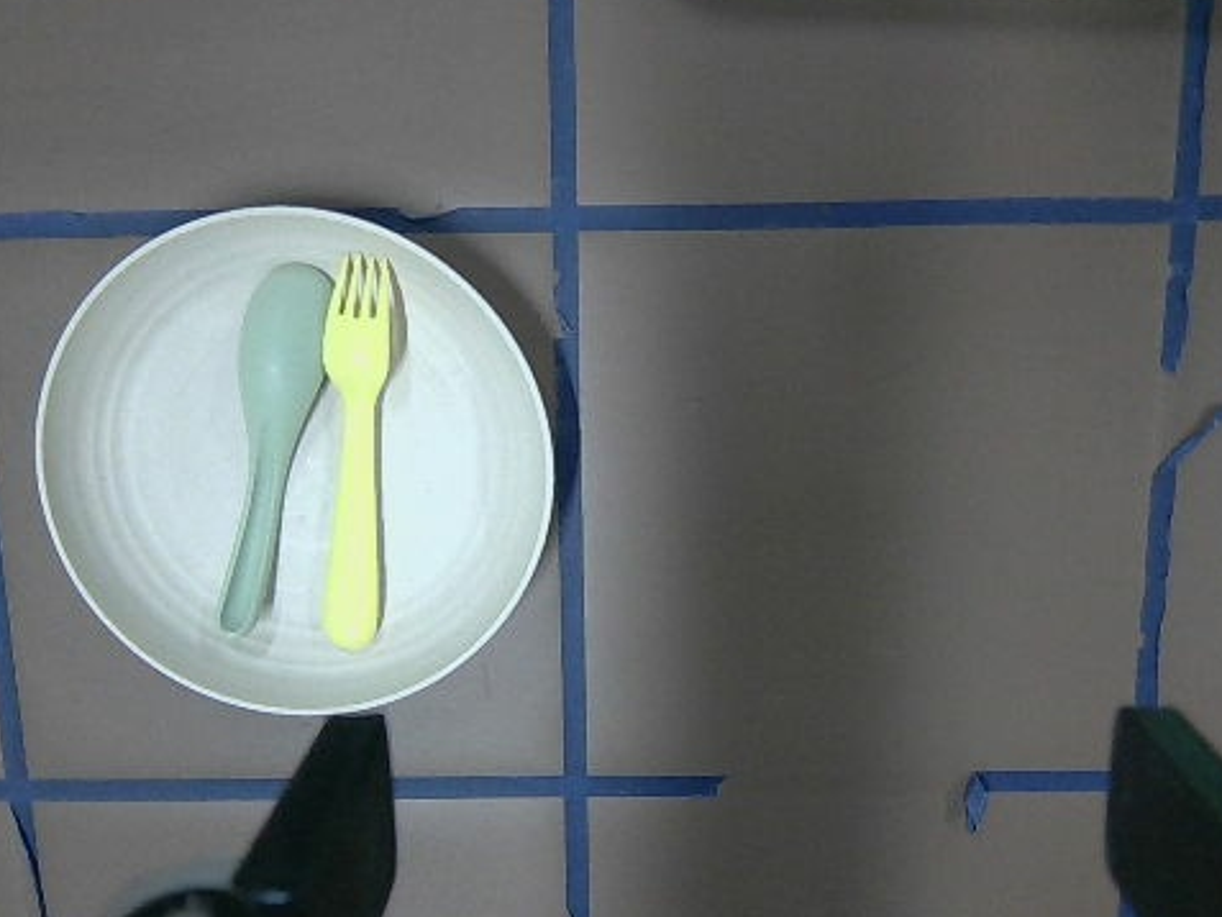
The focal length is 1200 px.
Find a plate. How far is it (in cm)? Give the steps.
Position in the image: (126, 482)
Opposite edges: (37, 462), (554, 462)
Span in pixels = 554 - 37 = 517 px
Physical span ≈ 20.2 cm
Depth = focal length * physical span / span in pixels = 1200 * 20.2 / 517 = 46.9 cm
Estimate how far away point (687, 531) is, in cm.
49.2
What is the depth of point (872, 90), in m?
0.46
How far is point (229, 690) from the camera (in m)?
0.49
